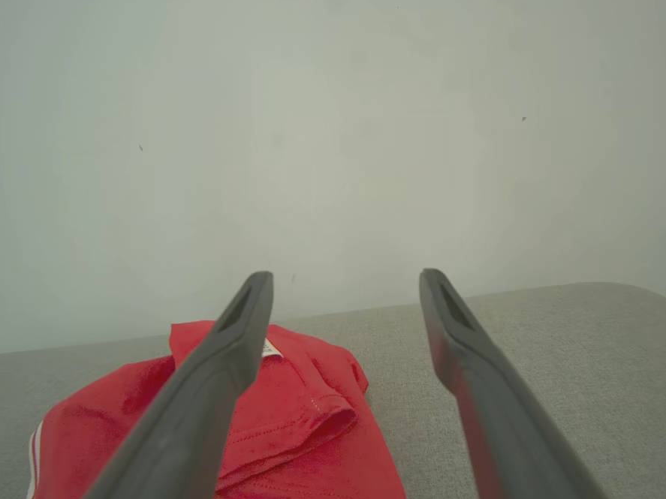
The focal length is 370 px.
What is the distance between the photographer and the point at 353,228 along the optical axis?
0.600 metres

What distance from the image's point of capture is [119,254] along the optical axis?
2.144 feet

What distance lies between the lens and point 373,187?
1.903ft

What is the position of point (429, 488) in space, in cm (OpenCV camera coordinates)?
(6.0, 14.9, 21.5)

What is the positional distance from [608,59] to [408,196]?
0.340 meters

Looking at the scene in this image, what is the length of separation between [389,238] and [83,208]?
1.667 feet

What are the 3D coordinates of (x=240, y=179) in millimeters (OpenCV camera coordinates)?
(-141, -109, 598)

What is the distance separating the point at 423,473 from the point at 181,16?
24.88 inches

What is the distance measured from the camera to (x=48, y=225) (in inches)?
25.71

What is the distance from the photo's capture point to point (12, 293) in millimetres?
698

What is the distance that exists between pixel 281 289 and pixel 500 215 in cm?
37.9

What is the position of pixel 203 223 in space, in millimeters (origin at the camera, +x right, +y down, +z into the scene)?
(-209, -42, 624)

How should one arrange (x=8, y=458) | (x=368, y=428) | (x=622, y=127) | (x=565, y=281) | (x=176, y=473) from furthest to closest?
(x=565, y=281) > (x=622, y=127) > (x=8, y=458) > (x=368, y=428) > (x=176, y=473)

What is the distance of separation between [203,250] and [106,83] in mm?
283

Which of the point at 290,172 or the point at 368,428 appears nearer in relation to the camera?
the point at 368,428

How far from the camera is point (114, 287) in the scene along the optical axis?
672 mm

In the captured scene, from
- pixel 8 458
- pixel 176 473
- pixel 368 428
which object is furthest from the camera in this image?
pixel 8 458

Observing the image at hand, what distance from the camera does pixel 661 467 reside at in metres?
0.197

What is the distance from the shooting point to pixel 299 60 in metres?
0.544

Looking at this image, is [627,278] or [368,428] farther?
[627,278]

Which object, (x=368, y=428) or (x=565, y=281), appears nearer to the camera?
(x=368, y=428)

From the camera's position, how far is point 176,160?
1.969 feet

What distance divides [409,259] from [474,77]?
28.4cm
